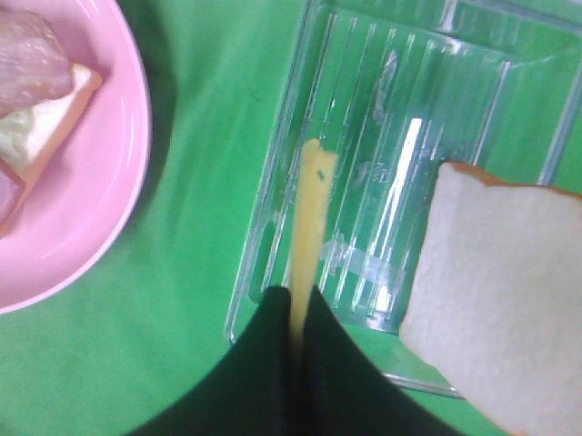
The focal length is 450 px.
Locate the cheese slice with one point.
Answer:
(309, 218)

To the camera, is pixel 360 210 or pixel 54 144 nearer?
pixel 54 144

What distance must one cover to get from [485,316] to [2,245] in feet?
0.828

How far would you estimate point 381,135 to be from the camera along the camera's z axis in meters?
0.259

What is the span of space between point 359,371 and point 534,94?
0.237 m

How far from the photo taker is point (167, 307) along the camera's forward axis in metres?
0.271

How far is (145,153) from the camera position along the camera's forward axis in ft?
0.738

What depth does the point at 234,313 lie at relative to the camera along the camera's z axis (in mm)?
274

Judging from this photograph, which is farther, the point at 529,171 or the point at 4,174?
the point at 529,171

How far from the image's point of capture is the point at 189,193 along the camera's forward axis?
259mm

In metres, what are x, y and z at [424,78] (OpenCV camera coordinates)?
(0.074, -0.069, 0.256)

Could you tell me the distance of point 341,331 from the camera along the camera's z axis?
0.094m

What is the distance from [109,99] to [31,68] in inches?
1.51

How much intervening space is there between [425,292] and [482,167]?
0.265ft

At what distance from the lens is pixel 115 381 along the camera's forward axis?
0.279 metres

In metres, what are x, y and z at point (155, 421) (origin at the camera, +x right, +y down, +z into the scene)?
(-0.018, 0.030, 0.062)

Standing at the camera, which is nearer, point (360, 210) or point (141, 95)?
point (141, 95)

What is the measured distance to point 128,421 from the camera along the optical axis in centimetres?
28.4
